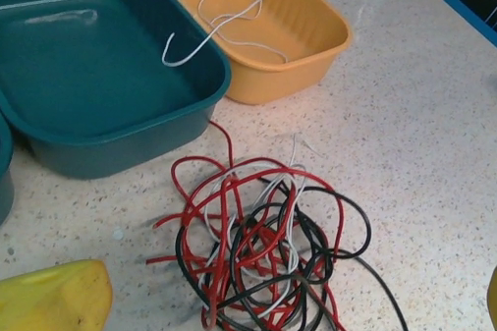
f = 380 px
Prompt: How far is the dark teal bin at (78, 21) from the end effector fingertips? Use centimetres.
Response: 39.8

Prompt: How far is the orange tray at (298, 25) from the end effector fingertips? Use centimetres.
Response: 41.7

